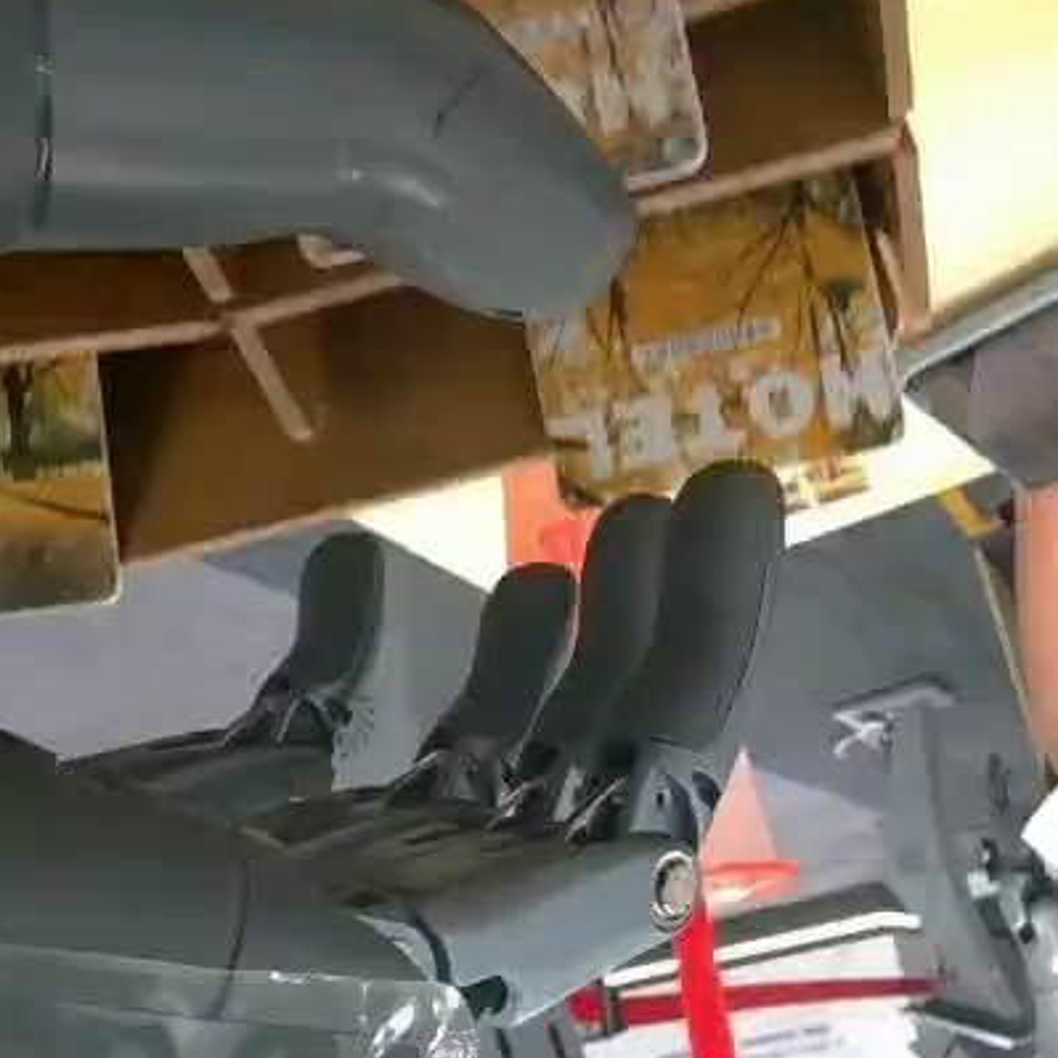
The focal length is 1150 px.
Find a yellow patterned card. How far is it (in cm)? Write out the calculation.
Pixel: (719, 364)
Edges: (539, 386), (880, 307)
Size in the image = √((880 − 539)² + (386 − 307)²) = 350 px
Physical size ≈ 5.6 cm
Distance = focal length × physical size ÷ size in the image = 1150 × 5.6 ÷ 350 = 18.4 cm
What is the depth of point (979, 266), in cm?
39.7
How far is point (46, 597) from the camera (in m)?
0.195
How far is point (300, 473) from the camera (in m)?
0.198
